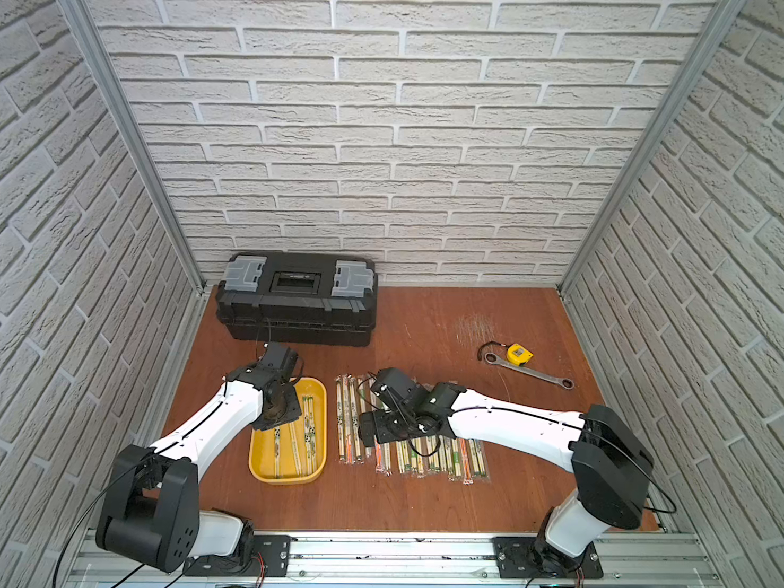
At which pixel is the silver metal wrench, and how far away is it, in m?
(493, 359), 1.053 m
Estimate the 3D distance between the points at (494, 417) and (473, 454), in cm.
37.9
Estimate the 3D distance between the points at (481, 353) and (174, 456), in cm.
82.6
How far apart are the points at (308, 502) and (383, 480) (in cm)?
16.9
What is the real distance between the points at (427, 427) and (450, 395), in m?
0.062
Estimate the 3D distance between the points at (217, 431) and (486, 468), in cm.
62.3
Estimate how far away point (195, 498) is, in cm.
44.6
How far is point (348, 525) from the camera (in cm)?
79.9
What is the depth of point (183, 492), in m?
0.419
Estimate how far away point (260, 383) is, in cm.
61.5
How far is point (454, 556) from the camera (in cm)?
77.1
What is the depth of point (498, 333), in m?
1.111
